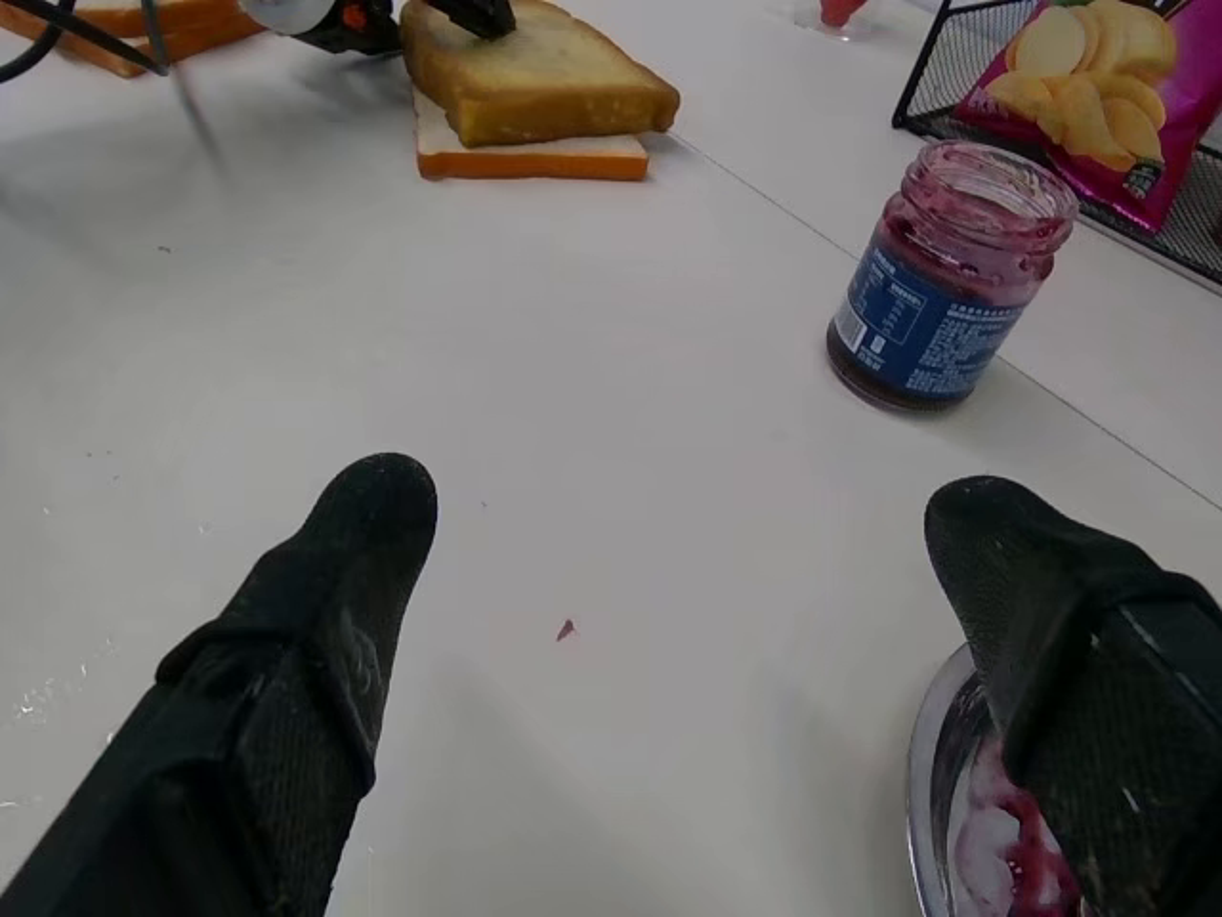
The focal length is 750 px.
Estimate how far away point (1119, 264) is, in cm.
39.1
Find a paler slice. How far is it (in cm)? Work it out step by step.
Pixel: (533, 159)
Edge pixels: (415, 132), (635, 181)
Apparent size = √((635 - 415)² + (181 - 132)²) = 225 px
Real size ≈ 10.7 cm
Distance from the camera = focal length · real size / apparent size = 750 · 10.7 / 225 = 35.7 cm
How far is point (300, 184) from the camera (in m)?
0.324
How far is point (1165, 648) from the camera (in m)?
0.063
